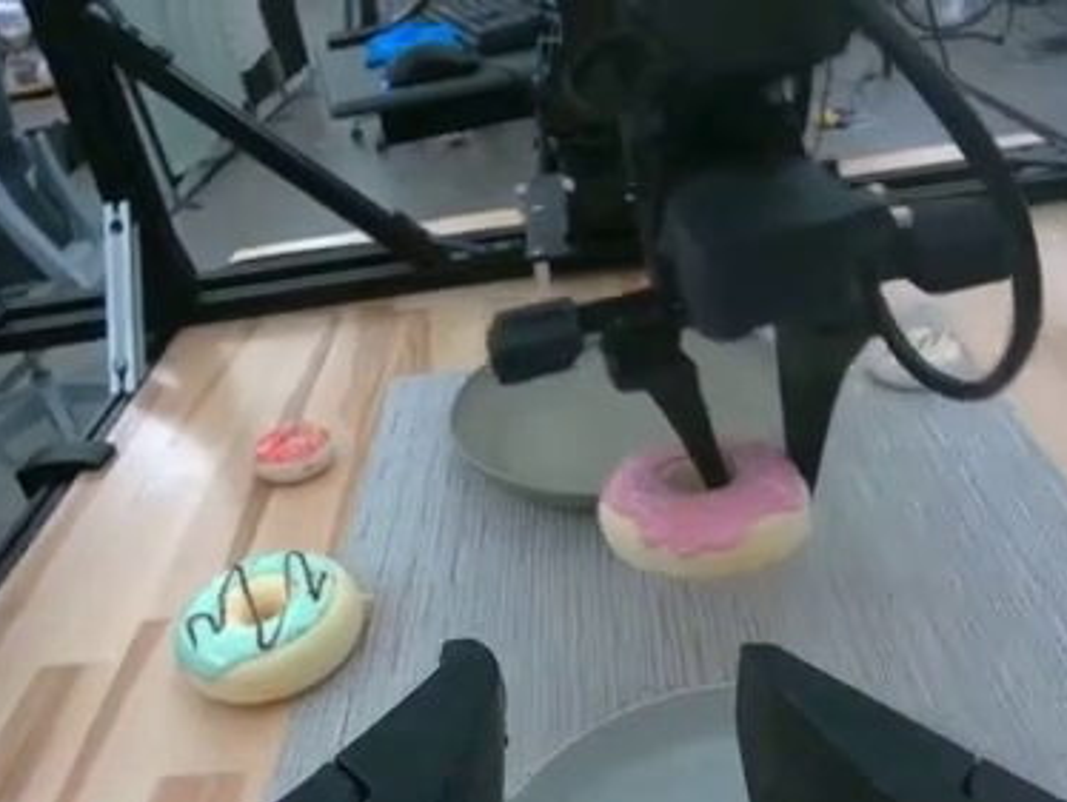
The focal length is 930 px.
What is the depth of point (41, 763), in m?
0.389
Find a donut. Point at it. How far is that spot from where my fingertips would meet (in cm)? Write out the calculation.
Where the fingertips would meet: pixel (623, 678), depth: about 10.9 cm
Donut: pixel (697, 532), depth: about 33.9 cm
Ahead = object depth - fingertip depth = 33.9 - 10.9 = 23.0 cm
Right of the fingertips: about 4.9 cm
Down from the fingertips: about -1.4 cm
Straight-line distance = sqrt(ahead^2 + right^2 + down^2) = sqrt(23.0^2 + 4.9^2 + (-1.4)^2) = 23.6 cm
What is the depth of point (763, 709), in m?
0.096
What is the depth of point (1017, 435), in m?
0.475
